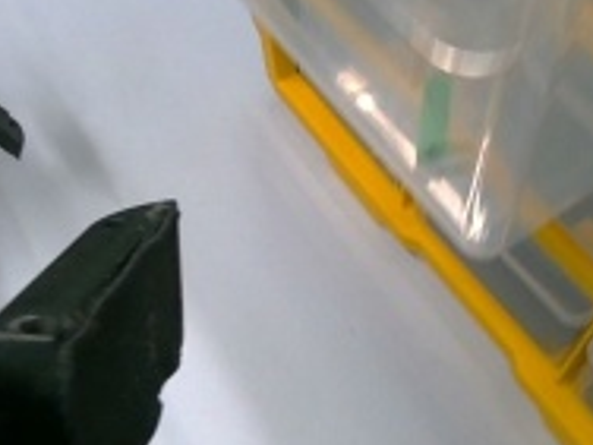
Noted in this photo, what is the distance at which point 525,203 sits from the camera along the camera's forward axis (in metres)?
0.128

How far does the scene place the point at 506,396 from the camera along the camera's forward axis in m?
0.343

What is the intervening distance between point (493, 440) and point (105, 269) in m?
0.297

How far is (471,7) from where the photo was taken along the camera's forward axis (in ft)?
0.288

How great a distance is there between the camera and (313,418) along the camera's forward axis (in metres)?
0.347

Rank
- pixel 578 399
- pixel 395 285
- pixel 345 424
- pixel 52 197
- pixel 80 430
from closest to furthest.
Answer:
1. pixel 80 430
2. pixel 578 399
3. pixel 345 424
4. pixel 395 285
5. pixel 52 197

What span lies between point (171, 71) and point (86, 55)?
0.066 meters

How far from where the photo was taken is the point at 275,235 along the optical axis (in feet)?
1.330

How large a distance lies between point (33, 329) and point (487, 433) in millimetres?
306

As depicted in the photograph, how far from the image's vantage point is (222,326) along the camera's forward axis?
37.8cm

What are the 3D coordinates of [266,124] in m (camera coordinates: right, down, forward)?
(-0.019, -0.064, 0.449)

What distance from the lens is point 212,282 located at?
0.393 m

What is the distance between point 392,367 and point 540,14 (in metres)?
0.293

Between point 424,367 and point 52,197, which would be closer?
point 424,367

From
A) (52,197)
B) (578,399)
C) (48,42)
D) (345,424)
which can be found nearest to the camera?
(578,399)

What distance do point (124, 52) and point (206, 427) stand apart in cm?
27.7

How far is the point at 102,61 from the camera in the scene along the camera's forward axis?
1.612ft

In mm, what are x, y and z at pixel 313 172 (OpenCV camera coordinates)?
(12, -32, 427)

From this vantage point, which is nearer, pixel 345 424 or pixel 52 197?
pixel 345 424

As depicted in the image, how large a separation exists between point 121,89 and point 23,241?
12.4 centimetres

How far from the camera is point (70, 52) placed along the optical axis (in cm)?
49.8

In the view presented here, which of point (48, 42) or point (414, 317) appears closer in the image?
point (414, 317)

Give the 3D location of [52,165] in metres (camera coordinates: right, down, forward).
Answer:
(-0.154, -0.036, 0.446)
